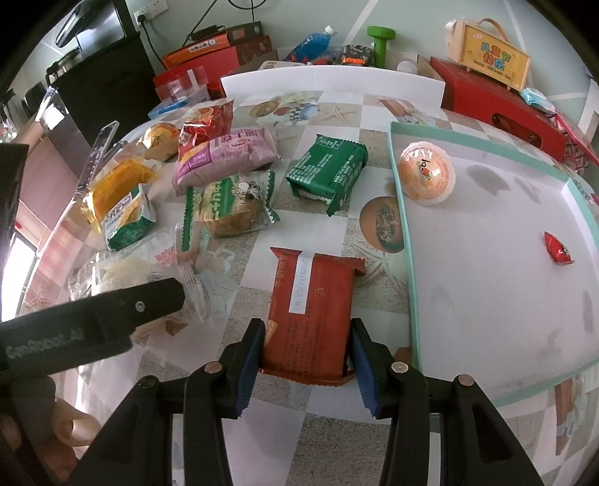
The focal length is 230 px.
Input: nearer the camera? the spot at pixel (170,158) or the spot at pixel (441,240)
Output: the spot at pixel (441,240)
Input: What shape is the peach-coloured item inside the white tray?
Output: It is round.
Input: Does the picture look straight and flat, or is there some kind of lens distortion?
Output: Wide-angle fisheye distortion
Input: Of the tabletop at (300,419) and the spot at pixel (182,348), which is a longer way from the camera?
Output: the spot at pixel (182,348)
Input: i need the depth for the spot at pixel (362,341)
No need to be exact.
Output: roughly 94 millimetres
Input: For the spot at pixel (393,197) and the spot at pixel (365,300), which is farther from the camera?
Output: the spot at pixel (393,197)
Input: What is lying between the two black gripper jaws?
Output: A red wrapped packet is lying between the jaws.
